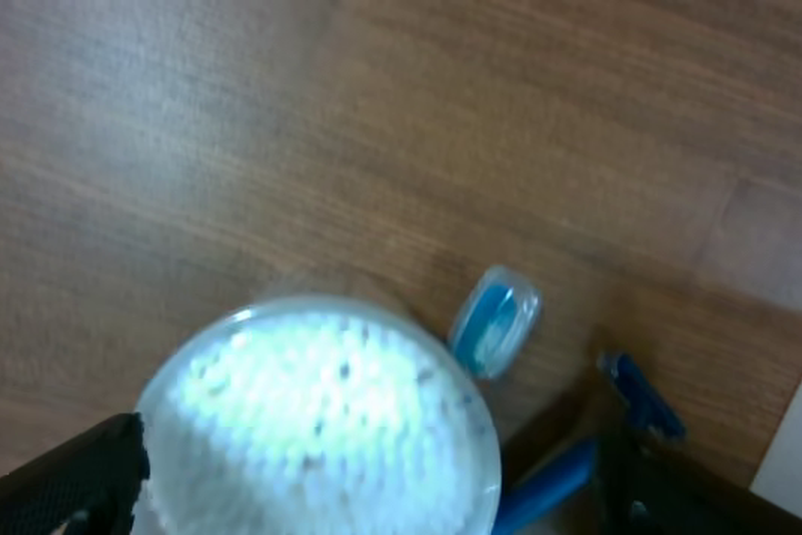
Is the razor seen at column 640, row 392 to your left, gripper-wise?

no

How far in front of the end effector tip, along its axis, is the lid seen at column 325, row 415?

Measured along the approach axis, the fingertips are short of the lid seen at column 325, row 415 by 0.8 cm.

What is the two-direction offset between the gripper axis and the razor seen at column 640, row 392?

In the gripper frame, pointing the fingers straight at the razor seen at column 640, row 392 calls for a shift of 10.3 cm right and 5.2 cm down.

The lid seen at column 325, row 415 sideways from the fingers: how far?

The left-right offset of the lid seen at column 325, row 415 with respect to the end effector is 0.9 cm left.

